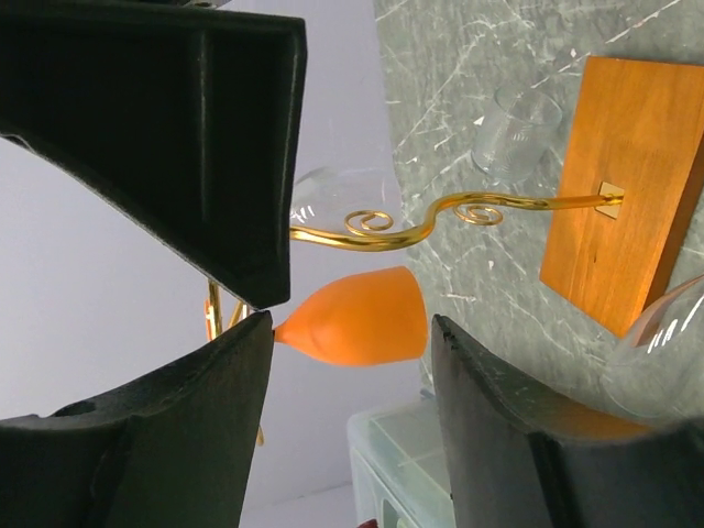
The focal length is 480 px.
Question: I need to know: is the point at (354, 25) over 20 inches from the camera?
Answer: yes

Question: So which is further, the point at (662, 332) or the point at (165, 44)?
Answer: the point at (662, 332)

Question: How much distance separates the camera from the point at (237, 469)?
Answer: about 4.4 inches

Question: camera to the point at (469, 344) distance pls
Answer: about 4.4 inches

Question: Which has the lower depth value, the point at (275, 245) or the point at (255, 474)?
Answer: the point at (275, 245)

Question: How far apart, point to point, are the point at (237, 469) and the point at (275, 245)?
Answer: about 2.3 inches

